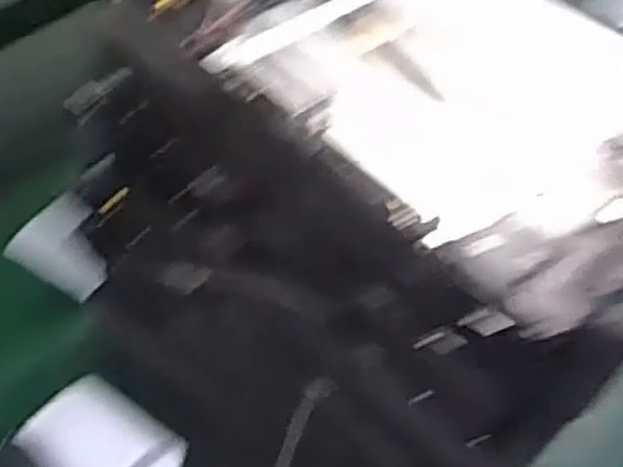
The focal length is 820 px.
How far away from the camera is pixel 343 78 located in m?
0.332

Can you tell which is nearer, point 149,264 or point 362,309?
point 362,309

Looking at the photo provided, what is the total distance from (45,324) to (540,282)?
1.566 ft

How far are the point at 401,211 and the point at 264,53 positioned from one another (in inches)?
3.70

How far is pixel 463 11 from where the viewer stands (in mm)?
364

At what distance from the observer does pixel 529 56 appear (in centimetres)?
34.2

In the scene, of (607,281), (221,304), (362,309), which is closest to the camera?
(607,281)

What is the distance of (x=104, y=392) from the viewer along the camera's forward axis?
50.5cm

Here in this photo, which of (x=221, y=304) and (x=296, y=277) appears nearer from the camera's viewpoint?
(x=296, y=277)

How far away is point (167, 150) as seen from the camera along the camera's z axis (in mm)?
385

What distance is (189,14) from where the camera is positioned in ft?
1.133

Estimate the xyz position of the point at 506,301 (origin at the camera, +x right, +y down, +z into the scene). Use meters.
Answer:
(0.060, 0.022, 0.268)

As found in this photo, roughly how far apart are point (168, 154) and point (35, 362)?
330mm

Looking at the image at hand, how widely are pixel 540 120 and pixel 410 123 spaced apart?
0.048 m

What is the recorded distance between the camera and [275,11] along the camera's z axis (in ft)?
1.160

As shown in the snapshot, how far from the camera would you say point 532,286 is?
0.272m

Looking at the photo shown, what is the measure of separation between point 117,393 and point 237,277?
0.171 m

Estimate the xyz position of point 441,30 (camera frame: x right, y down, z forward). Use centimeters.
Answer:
(5.2, -8.3, 35.2)

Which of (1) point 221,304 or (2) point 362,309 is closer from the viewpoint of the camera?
(2) point 362,309

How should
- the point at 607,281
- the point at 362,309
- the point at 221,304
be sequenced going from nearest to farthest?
the point at 607,281
the point at 362,309
the point at 221,304

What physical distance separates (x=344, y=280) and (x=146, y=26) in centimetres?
13.4

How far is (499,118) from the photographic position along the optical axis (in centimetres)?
32.5

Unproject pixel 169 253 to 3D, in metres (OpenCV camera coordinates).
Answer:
(-0.071, 0.010, 0.405)
